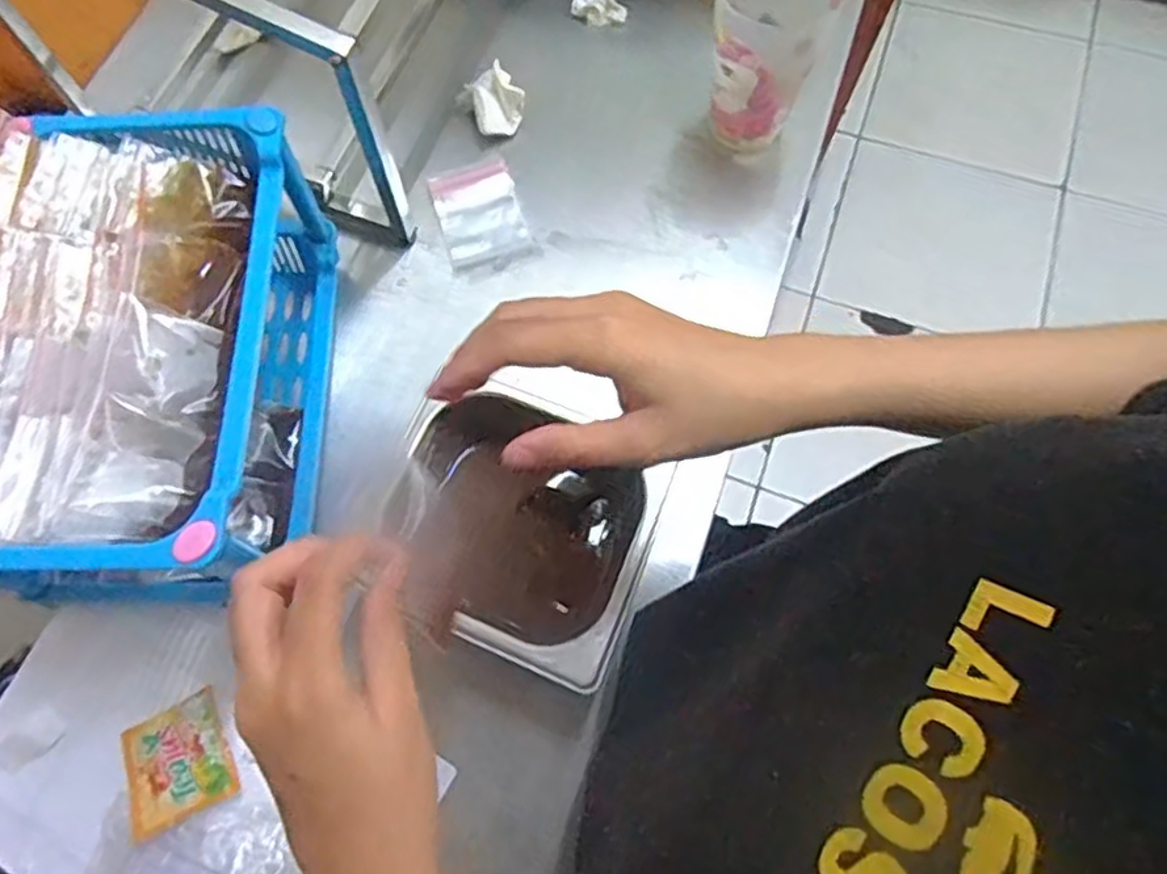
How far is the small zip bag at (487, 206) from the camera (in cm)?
73.7
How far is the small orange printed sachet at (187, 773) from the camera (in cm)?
55.7
